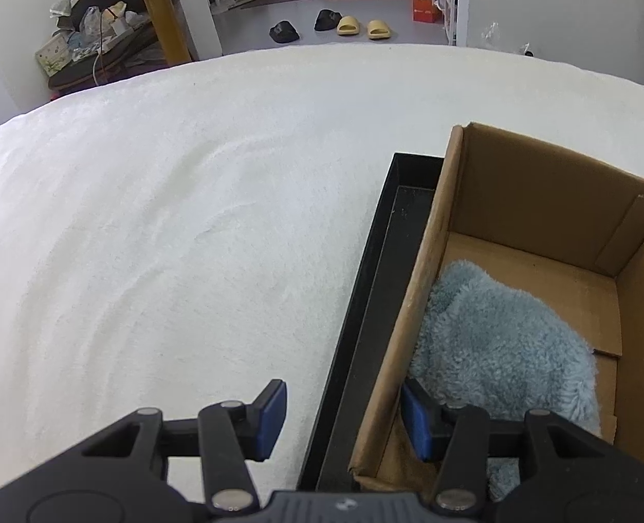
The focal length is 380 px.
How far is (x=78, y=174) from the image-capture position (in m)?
0.472

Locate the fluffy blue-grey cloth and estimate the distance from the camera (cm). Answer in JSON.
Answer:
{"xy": [494, 345], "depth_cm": 16.1}

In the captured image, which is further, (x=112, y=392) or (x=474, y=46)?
(x=474, y=46)

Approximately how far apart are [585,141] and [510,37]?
1.222 meters

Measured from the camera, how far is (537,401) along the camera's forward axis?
136mm

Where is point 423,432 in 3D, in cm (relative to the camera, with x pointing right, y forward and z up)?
(2.7, 9.4, -4.6)

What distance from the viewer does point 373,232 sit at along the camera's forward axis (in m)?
0.275

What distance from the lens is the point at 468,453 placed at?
0.070 m

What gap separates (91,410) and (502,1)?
1665mm

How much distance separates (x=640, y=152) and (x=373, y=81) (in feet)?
1.204

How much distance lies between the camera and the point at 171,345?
27.6 cm

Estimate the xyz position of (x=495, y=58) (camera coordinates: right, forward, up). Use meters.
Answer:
(0.267, 0.500, 0.331)

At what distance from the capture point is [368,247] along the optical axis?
26.7 cm

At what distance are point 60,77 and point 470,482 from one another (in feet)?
5.381

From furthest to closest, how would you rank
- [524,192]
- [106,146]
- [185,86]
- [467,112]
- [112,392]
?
[185,86] → [106,146] → [467,112] → [112,392] → [524,192]

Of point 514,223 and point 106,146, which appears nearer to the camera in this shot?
point 514,223

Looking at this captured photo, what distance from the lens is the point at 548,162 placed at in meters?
0.198

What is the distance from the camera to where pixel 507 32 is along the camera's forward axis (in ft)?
3.920
